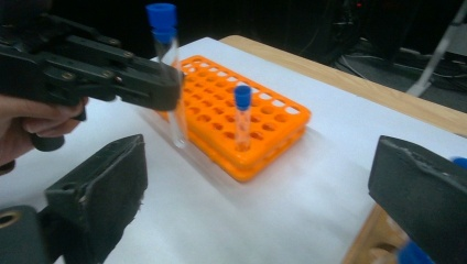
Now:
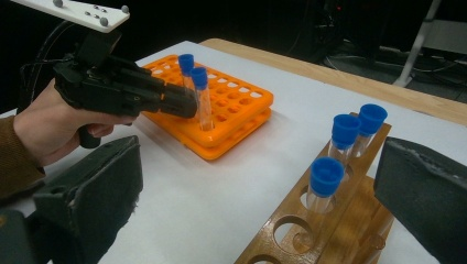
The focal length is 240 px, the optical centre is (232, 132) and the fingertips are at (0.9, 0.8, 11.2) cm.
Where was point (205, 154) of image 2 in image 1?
[237, 174]
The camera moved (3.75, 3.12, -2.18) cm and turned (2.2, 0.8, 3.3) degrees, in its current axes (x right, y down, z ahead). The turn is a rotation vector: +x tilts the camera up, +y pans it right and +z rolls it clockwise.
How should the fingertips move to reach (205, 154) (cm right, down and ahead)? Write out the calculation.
Match in image 1: (237, 174)
Lens distortion: small
Without the rotation = (237, 174) rotated by (-2.2, -0.8, -3.3) degrees = (236, 183)
Disparity in x = 236 − 205 = 31 px
Pixels from centre = 236 − 232 = 4 px
Depth = (focal length × move right − pixels from centre × move ahead) ÷ disparity = (240 × 3.75 − 4 × (-2.18)) ÷ 31 = (900 − (-8.72)) ÷ 31 = 908.72 ÷ 31 = 29.3 cm
Right of the camera = (x − centre x) × depth ÷ focal length = (205 − 232) × 29.3 ÷ 240 = -3.3 cm
Down from the camera = (y − centre y) × depth ÷ focal length = (154 − 132) × 29.3 ÷ 240 = 2.7 cm
From the fingertips = (right, down, depth) − fingertips = (-3.3, 2.7, 29.3) − (0.9, 0.8, 11.2) = (-4.2, 1.9, 18.1) cm
If I closed now, would that point be between the fingertips? no
